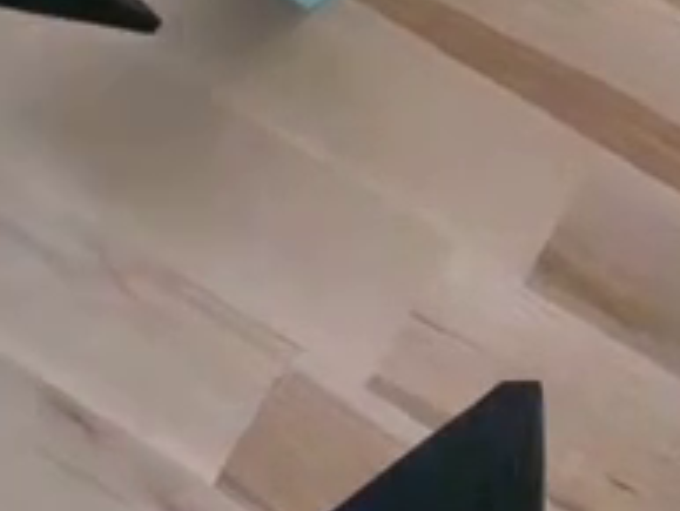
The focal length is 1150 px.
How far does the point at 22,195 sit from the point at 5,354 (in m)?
0.045

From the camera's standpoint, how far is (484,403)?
102mm

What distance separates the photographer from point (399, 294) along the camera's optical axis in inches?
12.76

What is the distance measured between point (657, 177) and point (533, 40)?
5.3 cm

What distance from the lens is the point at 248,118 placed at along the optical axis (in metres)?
0.339

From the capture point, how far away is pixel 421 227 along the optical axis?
1.063 ft

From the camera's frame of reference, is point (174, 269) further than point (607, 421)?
Yes

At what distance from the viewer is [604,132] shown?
1.026 feet

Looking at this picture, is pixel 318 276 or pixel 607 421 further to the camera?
pixel 318 276

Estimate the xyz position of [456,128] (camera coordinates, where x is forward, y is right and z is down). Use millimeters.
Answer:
(323, 33, -36)

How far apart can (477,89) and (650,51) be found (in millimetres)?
50

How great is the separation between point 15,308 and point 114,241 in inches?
1.30

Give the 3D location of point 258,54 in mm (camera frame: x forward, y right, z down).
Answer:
(340, -21, -57)

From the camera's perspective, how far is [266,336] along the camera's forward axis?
332 millimetres

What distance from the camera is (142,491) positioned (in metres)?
0.338

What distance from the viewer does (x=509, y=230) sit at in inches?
12.50

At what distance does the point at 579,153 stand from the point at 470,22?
4.9 centimetres

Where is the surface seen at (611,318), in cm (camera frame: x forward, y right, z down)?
(30.8, 7.5, 1.8)

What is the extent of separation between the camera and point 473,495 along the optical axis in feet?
0.263
